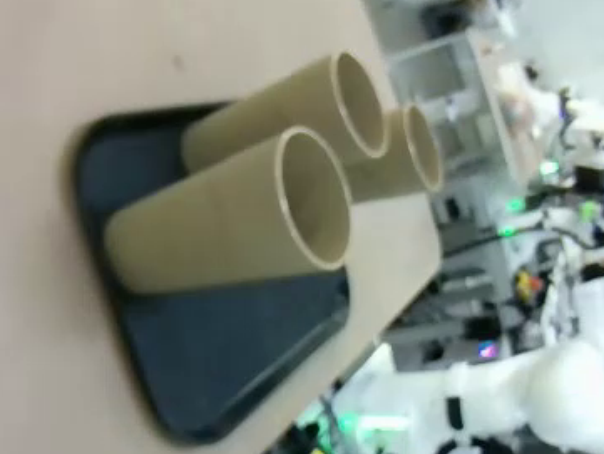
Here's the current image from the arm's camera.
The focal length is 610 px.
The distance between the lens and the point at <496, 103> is 190.6 centimeters.
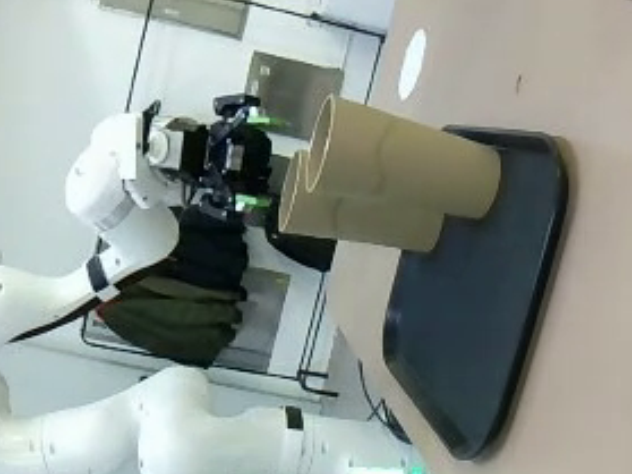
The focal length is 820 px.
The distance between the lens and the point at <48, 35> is 416.7 centimeters.
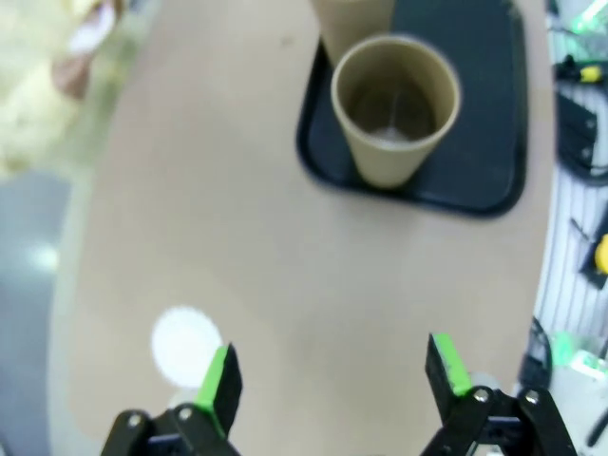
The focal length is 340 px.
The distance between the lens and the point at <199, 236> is 39.2 centimeters.
